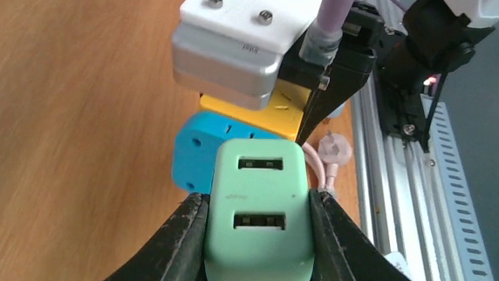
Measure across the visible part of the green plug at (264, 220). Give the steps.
True size ≈ 2.4 cm
Endpoints: (208, 220), (310, 220)
Size in pixels = 310 - 208 = 102 px
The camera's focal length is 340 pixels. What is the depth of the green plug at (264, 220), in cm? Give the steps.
Depth = focal length * true size / size in pixels = 340 * 2.4 / 102 = 8.0 cm
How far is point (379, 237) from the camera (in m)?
0.367
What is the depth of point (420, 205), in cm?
40.2
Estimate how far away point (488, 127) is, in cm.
51.3
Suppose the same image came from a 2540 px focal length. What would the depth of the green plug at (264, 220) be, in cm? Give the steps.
Depth = focal length * true size / size in pixels = 2540 * 2.4 / 102 = 59.8 cm
